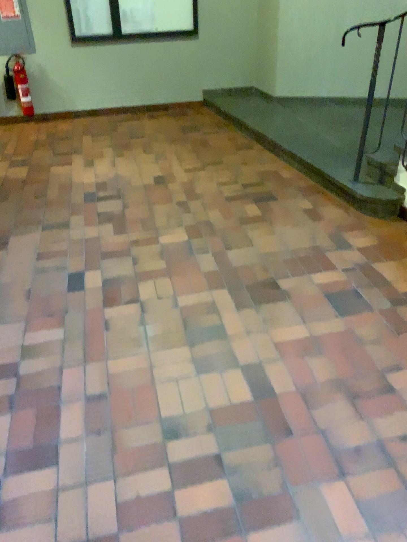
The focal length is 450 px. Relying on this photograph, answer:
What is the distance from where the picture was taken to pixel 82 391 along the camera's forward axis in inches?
77.4

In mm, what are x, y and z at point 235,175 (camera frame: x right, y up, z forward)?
(283, 774, 3898)

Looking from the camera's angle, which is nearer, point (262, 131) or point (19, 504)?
point (19, 504)

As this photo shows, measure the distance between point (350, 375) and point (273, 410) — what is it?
1.33 feet

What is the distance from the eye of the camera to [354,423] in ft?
5.87

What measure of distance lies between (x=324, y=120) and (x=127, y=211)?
7.83ft

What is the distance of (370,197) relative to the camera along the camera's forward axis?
10.9ft

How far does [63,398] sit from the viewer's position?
194 cm

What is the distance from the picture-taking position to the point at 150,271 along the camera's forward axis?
2.74 metres

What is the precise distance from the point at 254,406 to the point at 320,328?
607 mm

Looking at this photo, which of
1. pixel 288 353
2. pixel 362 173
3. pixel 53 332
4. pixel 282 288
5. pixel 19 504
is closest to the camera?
pixel 19 504

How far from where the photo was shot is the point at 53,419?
1846 millimetres

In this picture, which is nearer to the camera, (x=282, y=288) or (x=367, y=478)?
(x=367, y=478)

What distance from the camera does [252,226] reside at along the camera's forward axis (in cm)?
316

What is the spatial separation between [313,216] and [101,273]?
156cm

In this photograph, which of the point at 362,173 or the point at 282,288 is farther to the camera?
the point at 362,173

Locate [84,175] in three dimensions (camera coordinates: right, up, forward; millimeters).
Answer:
(-1045, 794, 3998)

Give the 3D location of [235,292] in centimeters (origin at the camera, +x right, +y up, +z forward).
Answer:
(18, -15, 254)

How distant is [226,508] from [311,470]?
0.34 metres

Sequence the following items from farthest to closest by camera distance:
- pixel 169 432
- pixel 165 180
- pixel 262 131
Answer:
pixel 262 131
pixel 165 180
pixel 169 432

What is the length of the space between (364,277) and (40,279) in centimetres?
191

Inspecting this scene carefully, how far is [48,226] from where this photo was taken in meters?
3.24

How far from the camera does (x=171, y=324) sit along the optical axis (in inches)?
92.0
